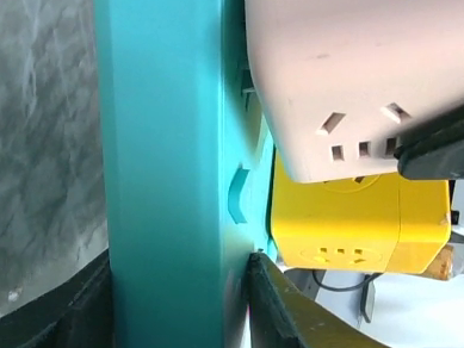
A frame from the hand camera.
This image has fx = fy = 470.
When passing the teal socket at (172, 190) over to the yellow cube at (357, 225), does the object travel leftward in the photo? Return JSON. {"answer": "no"}
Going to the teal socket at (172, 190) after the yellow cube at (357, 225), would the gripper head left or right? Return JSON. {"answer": "left"}
